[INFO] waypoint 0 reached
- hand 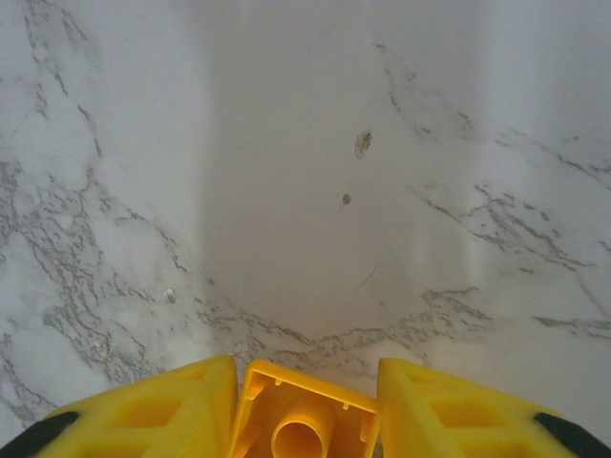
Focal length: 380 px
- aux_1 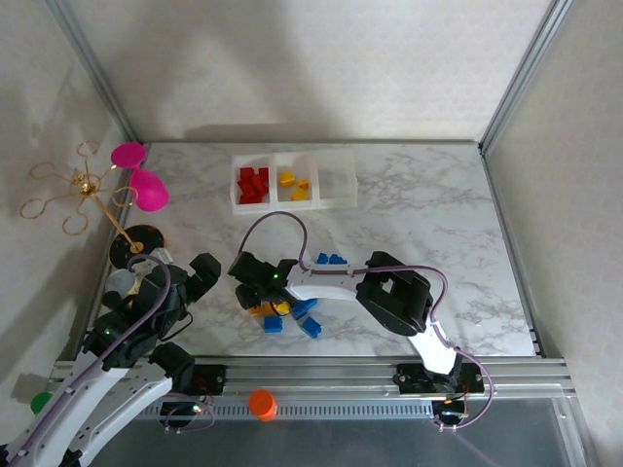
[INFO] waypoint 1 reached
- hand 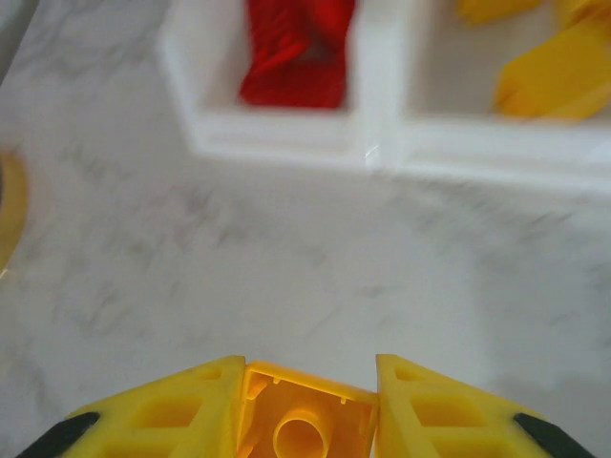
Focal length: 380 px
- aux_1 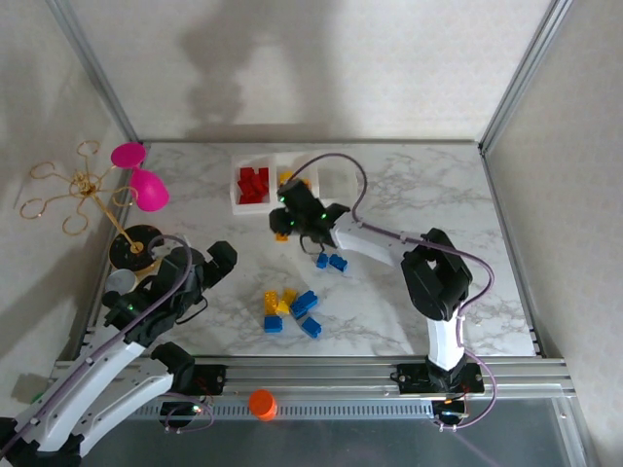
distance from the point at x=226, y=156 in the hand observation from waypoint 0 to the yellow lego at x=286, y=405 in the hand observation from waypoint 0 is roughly 7.2 cm
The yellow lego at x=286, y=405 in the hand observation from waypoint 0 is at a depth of 9.4 cm.
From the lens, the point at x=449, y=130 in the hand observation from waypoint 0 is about 9.9 cm away.
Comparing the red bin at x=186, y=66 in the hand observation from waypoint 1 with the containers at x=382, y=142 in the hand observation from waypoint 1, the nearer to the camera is the containers.
